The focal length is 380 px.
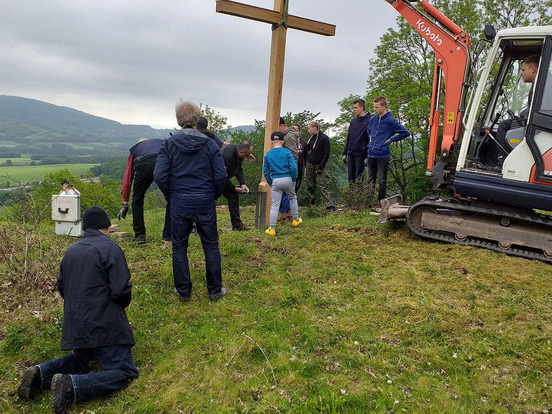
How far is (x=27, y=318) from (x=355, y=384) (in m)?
3.65

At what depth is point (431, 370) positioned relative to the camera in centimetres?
343

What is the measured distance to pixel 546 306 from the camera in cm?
439

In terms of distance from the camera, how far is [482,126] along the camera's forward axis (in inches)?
254

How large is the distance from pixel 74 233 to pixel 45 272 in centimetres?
297

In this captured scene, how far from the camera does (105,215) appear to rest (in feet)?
11.8

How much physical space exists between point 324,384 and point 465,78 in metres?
5.89

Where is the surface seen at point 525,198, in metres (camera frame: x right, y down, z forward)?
(3.76, -0.13, 5.64)

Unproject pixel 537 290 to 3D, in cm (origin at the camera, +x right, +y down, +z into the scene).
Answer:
(332, 106, 474)

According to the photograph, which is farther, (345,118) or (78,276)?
(345,118)

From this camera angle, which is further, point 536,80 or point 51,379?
point 536,80

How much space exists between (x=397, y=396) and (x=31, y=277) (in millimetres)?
4612

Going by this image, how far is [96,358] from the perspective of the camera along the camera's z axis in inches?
144

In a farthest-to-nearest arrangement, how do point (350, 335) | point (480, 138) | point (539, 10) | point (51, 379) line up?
point (539, 10) > point (480, 138) > point (350, 335) > point (51, 379)

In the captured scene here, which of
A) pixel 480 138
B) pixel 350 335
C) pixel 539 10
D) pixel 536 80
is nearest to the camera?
pixel 350 335

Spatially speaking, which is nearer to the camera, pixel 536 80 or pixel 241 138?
pixel 536 80

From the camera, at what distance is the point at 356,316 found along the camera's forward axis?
4310 millimetres

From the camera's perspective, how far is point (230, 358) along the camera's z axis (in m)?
3.64

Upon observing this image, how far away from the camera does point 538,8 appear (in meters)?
17.1

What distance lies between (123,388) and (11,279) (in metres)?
2.69

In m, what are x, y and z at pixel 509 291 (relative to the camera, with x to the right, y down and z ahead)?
(2.96, 1.07, 4.75)

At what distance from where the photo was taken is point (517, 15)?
17468 millimetres

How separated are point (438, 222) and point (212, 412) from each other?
4942 mm
